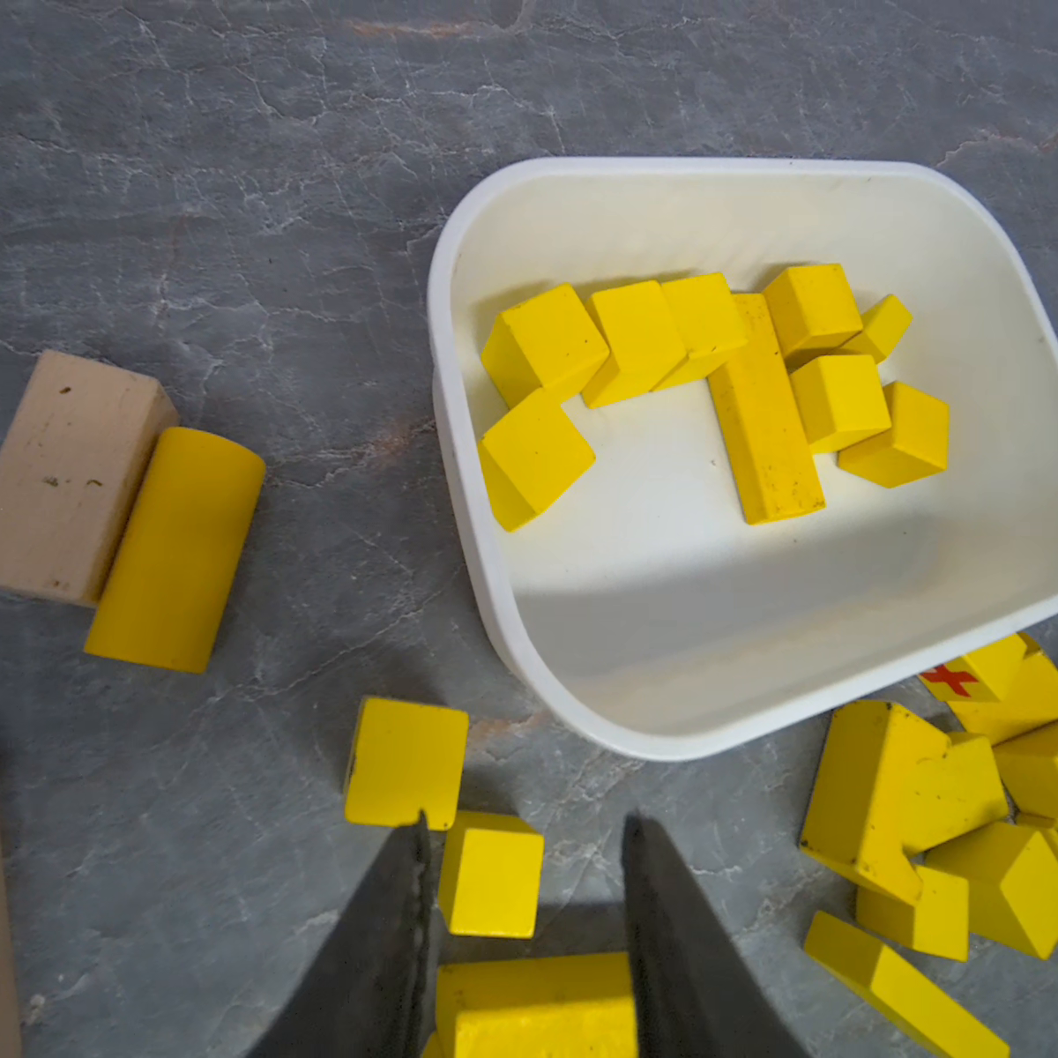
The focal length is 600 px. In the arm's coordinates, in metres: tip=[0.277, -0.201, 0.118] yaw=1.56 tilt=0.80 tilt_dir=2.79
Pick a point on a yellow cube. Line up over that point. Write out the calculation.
Yellow cube: pixel (411, 740)
Spot straight below the gripper: (428, 794)
Offset right in the image ≈ -0.005 m
Offset up in the image ≈ 0.013 m
Image right, in the arm's axes = (cos(yaw), sin(yaw)) = (cos(1.56), sin(1.56)) = (0.011, 1.000)
Image up, in the arm's axes = (-sin(yaw), cos(yaw)) = (-1.000, 0.011)
Move = offset right × image right + offset up × image up = -0.005 × (0.011, 1.000) + 0.013 × (-1.000, 0.011) = (-0.013, -0.005) m
Target = tip + move = (0.277, -0.201) + (-0.013, -0.005) = (0.264, -0.206) m
Distance to move = √((-0.013)² + (-0.005)²) = 0.014 m
Lined up already (within 0.02 m)? 0.014 < 0.02, so yes
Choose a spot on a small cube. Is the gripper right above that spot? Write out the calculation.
Small cube: pixel (898, 457)
Spot straight below the gripper: (428, 794)
Offset right in the image ≈ 0.190 m
Offset up in the image ≈ 0.113 m
Image right, in the arm's axes = (cos(yaw), sin(yaw)) = (cos(1.56), sin(1.56)) = (0.011, 1.000)
Image up, in the arm's axes = (-sin(yaw), cos(yaw)) = (-1.000, 0.011)
Move = offset right × image right + offset up × image up = 0.190 × (0.011, 1.000) + 0.113 × (-1.000, 0.011) = (-0.111, 0.191) m
Target = tip + move = (0.277, -0.201) + (-0.111, 0.191) = (0.166, -0.010) m
Distance to move = √((-0.111)² + 0.191²) = 0.221 m
Lined up (within 0.02 m)? 0.221 ≥ 0.02, so no
